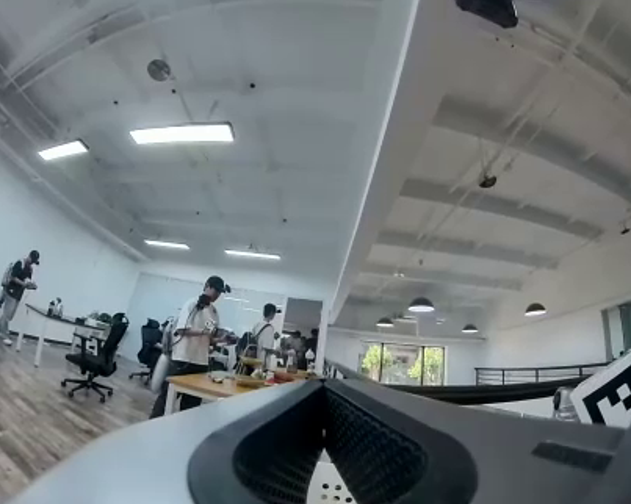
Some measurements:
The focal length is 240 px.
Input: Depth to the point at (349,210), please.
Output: 4.29 metres
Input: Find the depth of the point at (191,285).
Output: 5.42 metres
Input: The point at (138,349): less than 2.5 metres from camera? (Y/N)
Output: N
